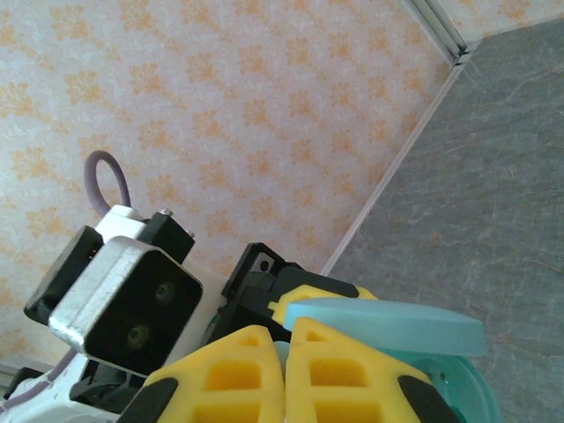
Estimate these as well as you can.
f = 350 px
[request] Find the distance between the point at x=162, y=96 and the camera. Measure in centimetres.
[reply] 58 centimetres
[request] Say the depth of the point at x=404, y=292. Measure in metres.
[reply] 0.53 metres
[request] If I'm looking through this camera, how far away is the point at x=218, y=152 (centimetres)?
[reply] 64 centimetres
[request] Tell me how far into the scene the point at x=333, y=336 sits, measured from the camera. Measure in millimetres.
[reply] 80 millimetres
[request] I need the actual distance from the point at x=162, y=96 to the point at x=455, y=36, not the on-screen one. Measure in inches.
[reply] 25 inches
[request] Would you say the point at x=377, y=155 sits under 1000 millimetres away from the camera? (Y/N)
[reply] Y
